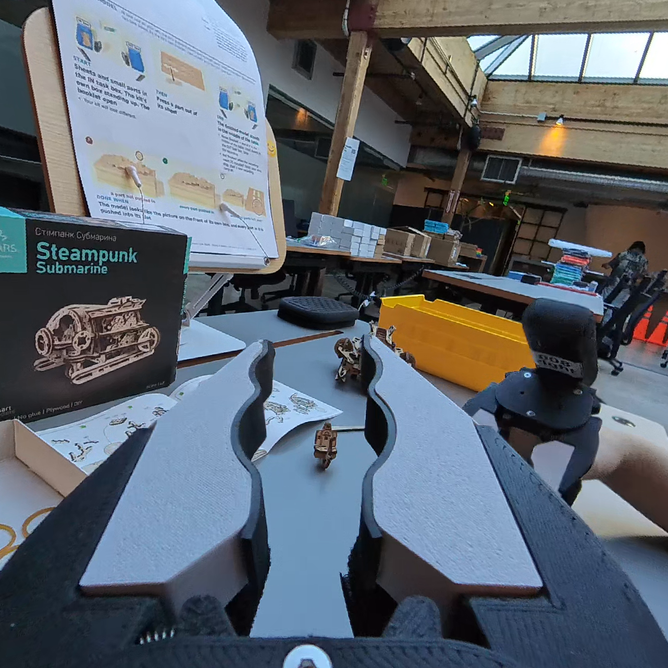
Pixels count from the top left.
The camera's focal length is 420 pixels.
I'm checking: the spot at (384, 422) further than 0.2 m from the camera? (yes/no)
No.

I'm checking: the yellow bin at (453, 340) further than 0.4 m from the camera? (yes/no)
Yes.

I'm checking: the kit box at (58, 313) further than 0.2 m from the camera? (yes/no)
Yes.

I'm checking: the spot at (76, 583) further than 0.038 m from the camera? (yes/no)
Yes.

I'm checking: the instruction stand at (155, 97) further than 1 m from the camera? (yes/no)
No.

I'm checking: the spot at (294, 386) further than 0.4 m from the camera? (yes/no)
Yes.

